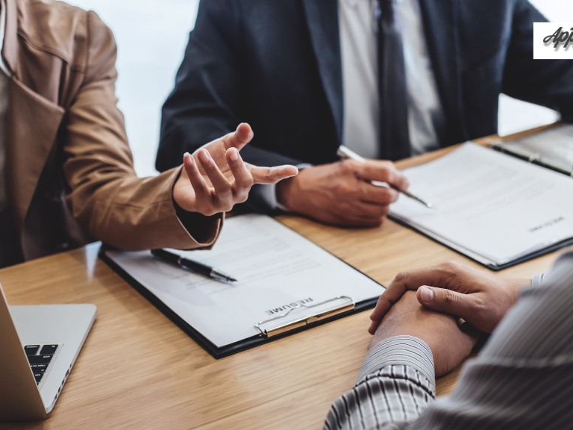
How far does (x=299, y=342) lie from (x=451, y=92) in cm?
108

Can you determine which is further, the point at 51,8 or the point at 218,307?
the point at 51,8

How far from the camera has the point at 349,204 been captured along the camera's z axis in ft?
3.47

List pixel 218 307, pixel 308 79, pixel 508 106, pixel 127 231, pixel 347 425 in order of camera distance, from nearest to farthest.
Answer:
1. pixel 347 425
2. pixel 218 307
3. pixel 127 231
4. pixel 308 79
5. pixel 508 106

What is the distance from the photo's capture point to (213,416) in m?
0.63

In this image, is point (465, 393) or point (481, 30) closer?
point (465, 393)

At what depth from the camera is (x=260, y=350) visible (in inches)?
29.1

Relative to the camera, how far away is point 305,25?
1.46m

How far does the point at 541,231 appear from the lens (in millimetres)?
989

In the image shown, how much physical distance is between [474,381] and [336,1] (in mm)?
1287

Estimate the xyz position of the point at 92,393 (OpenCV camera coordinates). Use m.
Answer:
(-0.23, 0.22, 0.68)

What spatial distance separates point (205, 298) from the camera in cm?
84

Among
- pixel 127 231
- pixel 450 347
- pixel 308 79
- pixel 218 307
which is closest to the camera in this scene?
pixel 450 347

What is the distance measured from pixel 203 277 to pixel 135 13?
1947 millimetres

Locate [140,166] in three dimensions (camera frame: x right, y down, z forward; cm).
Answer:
(-74, -24, 284)

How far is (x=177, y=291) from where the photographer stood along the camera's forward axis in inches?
34.2

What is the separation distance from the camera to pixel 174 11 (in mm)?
2562

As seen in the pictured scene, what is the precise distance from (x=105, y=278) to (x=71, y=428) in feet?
1.12

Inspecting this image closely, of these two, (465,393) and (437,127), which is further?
(437,127)

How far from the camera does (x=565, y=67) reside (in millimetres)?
1537

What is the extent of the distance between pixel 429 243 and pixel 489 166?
37cm

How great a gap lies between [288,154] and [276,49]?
294 mm

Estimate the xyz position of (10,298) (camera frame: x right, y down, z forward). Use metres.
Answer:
(-0.43, 0.13, 0.89)
